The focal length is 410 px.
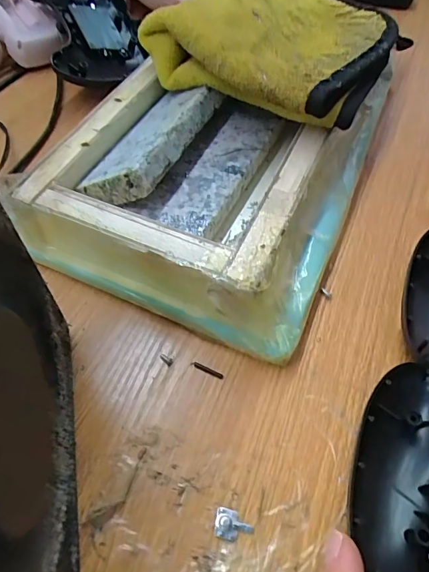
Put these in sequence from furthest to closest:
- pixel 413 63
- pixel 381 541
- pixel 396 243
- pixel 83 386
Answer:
pixel 413 63
pixel 396 243
pixel 83 386
pixel 381 541

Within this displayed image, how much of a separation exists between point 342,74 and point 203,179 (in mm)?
95

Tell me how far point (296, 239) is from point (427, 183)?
0.375 feet

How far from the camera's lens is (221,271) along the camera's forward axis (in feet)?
0.587

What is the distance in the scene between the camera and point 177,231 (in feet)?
0.627

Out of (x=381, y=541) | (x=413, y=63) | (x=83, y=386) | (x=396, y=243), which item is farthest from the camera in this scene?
(x=413, y=63)

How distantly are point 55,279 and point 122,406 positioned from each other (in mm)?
82

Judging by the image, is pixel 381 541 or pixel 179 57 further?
pixel 179 57

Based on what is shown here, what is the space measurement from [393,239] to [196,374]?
0.463 feet

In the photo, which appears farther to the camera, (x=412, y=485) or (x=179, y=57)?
(x=179, y=57)

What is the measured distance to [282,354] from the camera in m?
0.191

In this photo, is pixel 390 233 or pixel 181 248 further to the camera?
pixel 390 233

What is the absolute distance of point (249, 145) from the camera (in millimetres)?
250

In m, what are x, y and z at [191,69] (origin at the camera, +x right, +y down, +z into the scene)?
(-0.014, -0.131, 0.243)

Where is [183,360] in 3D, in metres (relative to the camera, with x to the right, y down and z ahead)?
(-0.015, 0.035, 0.199)

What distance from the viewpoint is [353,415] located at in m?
0.189

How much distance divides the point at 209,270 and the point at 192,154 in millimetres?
99

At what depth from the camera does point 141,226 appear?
0.630 ft

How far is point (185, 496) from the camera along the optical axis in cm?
16.8

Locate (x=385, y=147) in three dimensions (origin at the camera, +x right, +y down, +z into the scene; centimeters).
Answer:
(11.8, -9.6, 29.0)

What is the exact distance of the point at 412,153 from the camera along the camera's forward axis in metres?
0.291

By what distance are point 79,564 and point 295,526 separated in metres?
0.082

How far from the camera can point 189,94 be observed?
247 millimetres
